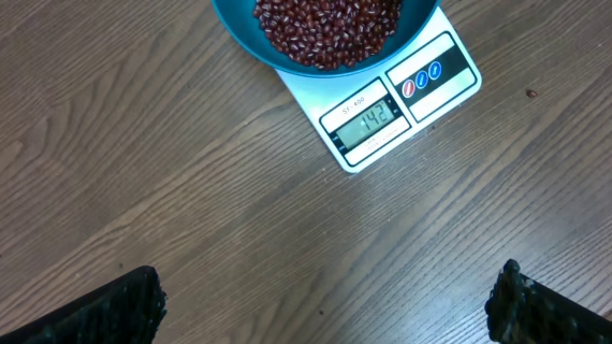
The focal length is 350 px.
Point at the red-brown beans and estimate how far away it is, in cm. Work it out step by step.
Position in the image: (326, 13)
Endpoints: (259, 20), (398, 20)
Size in pixels = 398 − 259 = 139 px
True size ≈ 11.6 cm
Distance = focal length × true size / size in pixels = 350 × 11.6 / 139 = 29.2 cm
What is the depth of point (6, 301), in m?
0.359
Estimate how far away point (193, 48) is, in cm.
34.2
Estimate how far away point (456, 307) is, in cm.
34.4
